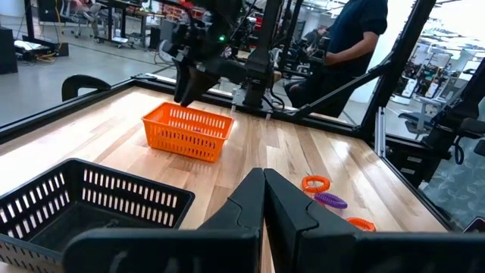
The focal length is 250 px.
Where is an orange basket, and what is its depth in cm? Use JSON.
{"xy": [187, 132], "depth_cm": 41.9}
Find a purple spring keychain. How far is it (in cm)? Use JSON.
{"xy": [336, 202], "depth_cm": 39.6}
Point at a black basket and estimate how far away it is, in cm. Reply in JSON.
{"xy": [83, 196], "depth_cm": 29.3}
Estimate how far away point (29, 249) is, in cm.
18.2
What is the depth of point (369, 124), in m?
0.756
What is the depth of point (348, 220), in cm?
37.6
